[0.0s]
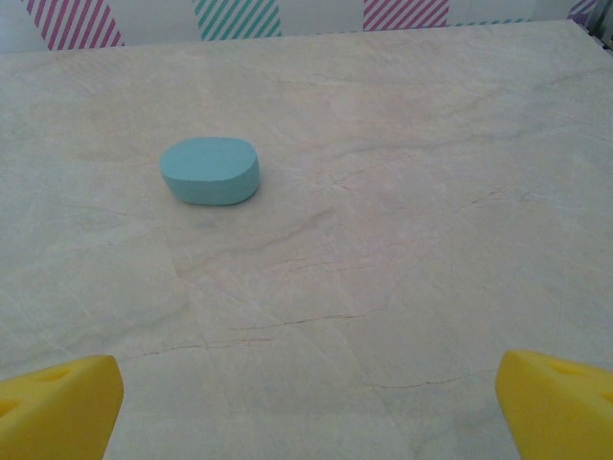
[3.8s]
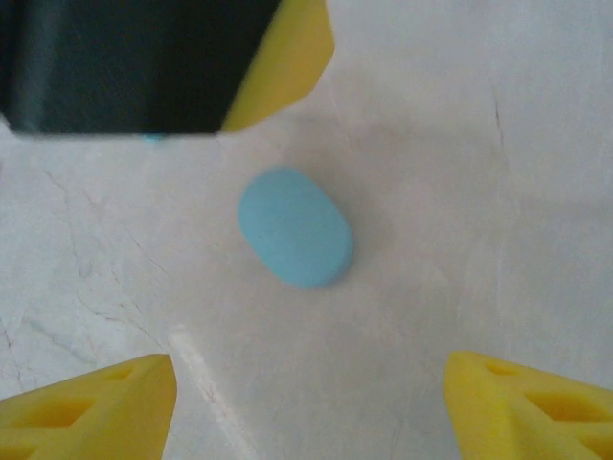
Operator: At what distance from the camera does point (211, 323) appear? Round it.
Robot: Roughly 20 cm.
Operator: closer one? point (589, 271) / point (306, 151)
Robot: Point (589, 271).
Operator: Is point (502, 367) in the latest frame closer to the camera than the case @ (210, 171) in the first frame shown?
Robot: Yes.
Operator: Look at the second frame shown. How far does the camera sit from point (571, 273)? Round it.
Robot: Roughly 15 cm.
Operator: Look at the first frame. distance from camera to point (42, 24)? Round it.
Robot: Roughly 40 cm.
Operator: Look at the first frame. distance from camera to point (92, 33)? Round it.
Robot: Roughly 41 cm.
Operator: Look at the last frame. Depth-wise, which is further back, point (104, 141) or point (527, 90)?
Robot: Point (104, 141).
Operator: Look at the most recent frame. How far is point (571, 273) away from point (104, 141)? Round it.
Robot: Roughly 27 cm.
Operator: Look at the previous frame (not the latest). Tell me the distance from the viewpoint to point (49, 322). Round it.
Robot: Roughly 19 cm.
